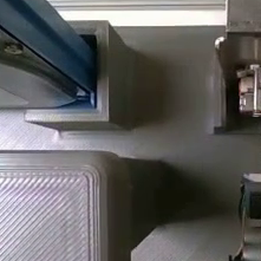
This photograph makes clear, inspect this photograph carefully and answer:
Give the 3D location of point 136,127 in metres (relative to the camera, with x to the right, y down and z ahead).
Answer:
(0.003, -0.001, 0.219)

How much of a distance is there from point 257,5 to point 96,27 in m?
0.099

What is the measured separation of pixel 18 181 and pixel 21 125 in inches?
6.11

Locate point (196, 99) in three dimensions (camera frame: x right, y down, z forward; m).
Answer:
(0.031, -0.014, 0.216)

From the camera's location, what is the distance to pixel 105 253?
0.247 feet

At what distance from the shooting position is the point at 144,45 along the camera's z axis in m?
0.223

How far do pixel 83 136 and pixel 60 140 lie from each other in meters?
0.011

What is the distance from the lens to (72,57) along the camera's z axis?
16.4 cm

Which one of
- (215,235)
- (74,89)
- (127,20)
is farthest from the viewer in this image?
(127,20)

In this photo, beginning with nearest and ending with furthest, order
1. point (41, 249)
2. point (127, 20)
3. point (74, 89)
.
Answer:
point (41, 249), point (74, 89), point (127, 20)

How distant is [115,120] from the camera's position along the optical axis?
0.190 m

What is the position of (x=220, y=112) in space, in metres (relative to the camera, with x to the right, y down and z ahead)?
(0.034, -0.007, 0.174)

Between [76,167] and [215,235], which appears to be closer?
[76,167]

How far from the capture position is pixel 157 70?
0.220 meters

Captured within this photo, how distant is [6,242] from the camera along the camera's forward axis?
7.6 cm

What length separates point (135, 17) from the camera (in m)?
0.231

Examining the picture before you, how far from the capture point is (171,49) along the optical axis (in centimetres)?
22.1

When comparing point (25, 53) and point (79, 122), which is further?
point (79, 122)

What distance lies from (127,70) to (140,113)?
0.84 inches

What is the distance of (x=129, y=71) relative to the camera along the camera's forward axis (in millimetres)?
212

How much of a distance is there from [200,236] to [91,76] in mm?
86

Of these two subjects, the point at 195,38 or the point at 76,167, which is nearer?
the point at 76,167

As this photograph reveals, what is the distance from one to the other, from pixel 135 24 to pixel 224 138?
6.9cm
